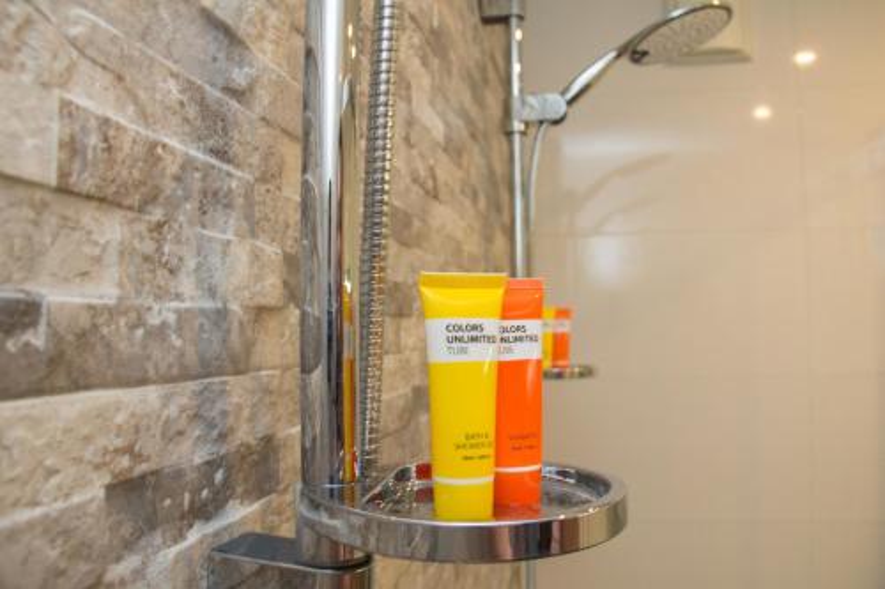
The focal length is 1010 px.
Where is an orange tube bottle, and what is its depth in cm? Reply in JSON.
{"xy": [519, 400], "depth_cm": 46.5}
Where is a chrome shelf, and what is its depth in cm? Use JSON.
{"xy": [469, 542], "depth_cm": 41.6}
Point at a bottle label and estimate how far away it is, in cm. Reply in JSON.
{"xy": [462, 340], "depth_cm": 45.1}
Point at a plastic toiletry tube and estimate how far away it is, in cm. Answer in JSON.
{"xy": [462, 388], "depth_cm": 45.0}
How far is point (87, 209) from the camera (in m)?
0.398
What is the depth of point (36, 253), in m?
0.373
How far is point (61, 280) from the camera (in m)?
0.384
